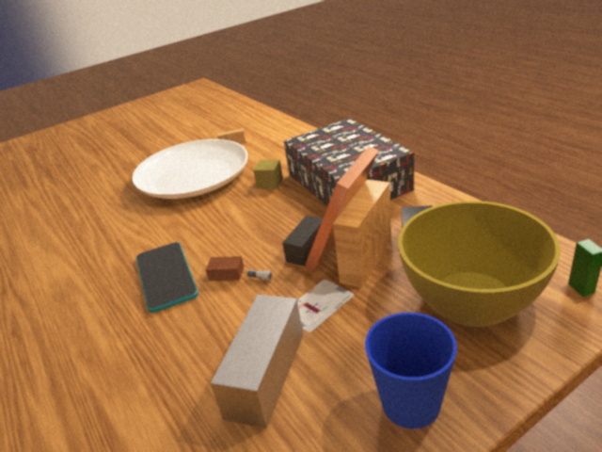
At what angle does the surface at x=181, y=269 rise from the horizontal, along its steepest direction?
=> 0 deg.
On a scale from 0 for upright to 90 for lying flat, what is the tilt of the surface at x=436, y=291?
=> 8 deg.
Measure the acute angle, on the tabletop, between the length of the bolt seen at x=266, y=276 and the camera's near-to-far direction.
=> 62 deg.
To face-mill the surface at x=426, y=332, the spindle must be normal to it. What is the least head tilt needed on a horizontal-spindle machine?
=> 9 deg.
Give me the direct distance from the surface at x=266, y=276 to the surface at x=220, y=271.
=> 7 centimeters.
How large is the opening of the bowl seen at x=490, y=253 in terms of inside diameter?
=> 17 centimeters.
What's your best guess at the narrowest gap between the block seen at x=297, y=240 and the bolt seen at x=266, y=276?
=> 4 centimeters.
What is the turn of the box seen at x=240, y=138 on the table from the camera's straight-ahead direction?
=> 82 deg.
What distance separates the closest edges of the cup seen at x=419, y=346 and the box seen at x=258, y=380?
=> 10 centimeters.
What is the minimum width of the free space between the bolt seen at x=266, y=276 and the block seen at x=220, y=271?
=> 1 centimeter.
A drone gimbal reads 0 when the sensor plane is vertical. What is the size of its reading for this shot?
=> 33 deg.
